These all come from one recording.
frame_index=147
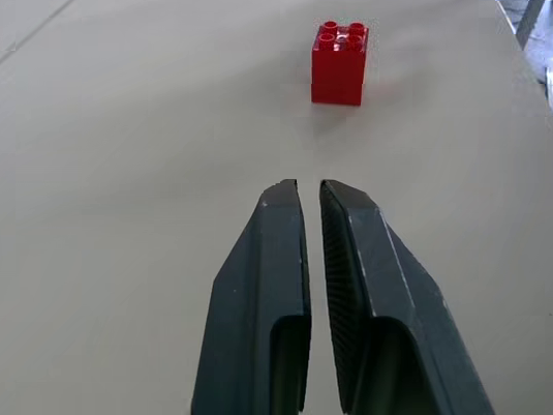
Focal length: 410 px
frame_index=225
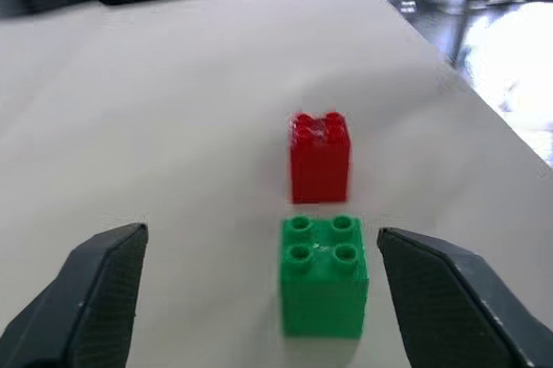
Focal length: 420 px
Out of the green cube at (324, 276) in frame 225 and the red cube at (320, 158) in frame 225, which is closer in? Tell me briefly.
The green cube, by the look of it.
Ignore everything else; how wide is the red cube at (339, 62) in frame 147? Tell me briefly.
33 mm wide.
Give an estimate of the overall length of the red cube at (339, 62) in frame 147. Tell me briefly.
Probably 50 mm.
